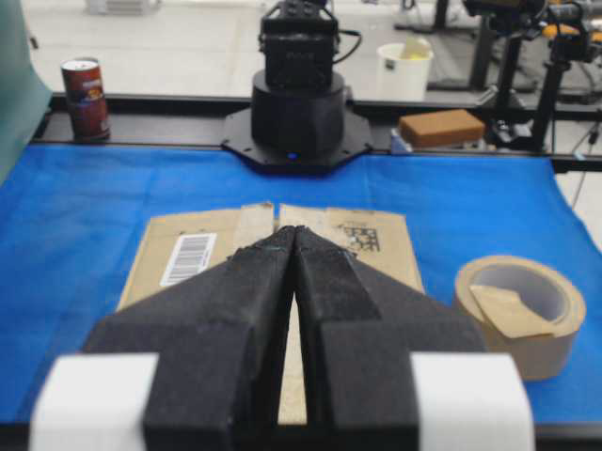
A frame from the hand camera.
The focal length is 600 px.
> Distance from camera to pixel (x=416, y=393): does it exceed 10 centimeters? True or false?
False
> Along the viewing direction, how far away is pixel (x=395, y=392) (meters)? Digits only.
0.063
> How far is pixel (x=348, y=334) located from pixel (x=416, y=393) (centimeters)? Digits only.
1.1
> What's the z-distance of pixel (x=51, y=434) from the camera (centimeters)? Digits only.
6.1
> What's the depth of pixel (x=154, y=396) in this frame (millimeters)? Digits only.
62
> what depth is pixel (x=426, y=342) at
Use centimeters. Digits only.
7.0
